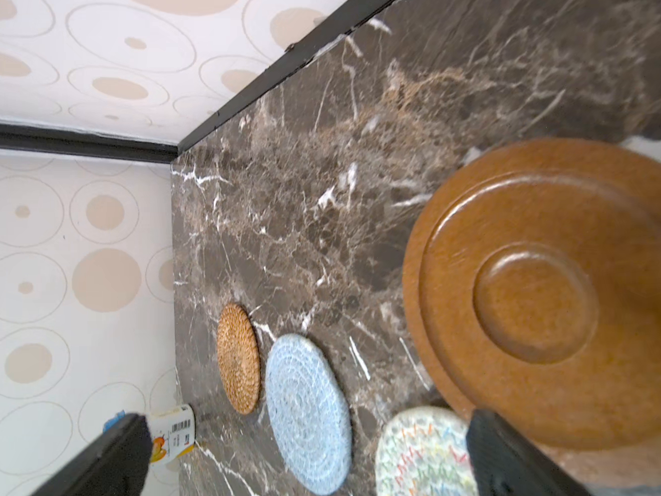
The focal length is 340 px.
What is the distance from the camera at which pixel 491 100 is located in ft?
0.472

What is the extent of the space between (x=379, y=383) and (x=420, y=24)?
0.182m

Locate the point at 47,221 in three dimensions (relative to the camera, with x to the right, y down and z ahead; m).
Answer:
(-0.458, -0.039, 0.515)

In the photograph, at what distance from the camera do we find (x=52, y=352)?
1.724ft

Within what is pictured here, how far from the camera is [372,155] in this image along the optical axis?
19.7cm

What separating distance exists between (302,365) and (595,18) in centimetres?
23.3

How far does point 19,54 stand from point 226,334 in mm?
325

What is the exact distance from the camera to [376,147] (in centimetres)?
19.4

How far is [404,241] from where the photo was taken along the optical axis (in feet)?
0.599

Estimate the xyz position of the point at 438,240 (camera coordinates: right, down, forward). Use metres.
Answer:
(0.048, -0.003, 0.155)

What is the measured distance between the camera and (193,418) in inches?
19.78

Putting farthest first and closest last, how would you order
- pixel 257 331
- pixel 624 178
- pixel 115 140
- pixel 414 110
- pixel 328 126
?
pixel 115 140, pixel 257 331, pixel 328 126, pixel 414 110, pixel 624 178

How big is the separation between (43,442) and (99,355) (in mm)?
141

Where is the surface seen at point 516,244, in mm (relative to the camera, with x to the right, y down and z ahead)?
(69, -1, 131)

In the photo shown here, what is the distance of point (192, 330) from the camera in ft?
1.630

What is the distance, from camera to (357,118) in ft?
0.672

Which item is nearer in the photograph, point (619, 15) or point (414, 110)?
point (619, 15)

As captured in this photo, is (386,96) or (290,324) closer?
(386,96)

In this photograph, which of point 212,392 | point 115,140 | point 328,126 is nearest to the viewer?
point 328,126

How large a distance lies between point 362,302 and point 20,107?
0.515 metres

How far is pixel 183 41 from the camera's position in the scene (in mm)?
289

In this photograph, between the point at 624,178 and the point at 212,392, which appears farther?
the point at 212,392
